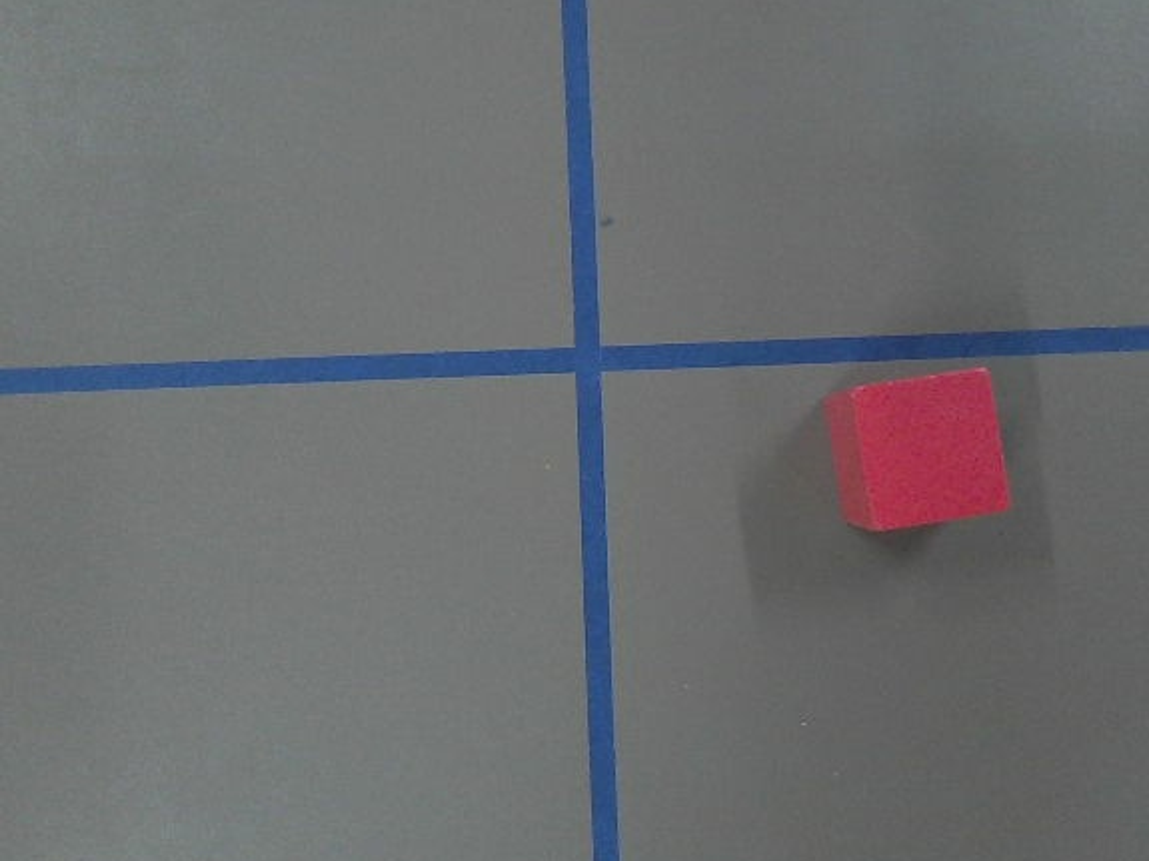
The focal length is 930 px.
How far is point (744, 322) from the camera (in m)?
0.373
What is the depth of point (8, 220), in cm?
37.1
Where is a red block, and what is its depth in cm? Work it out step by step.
Position in the image: (916, 446)
Edges: (836, 464), (1000, 437)
Span in the image = sqrt((1000 - 836)**2 + (464 - 437)**2) = 166 px
Physical span ~ 6.0 cm
Depth = focal length * physical span / span in the image = 930 * 6.0 / 166 = 33.6 cm
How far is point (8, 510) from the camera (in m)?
0.366
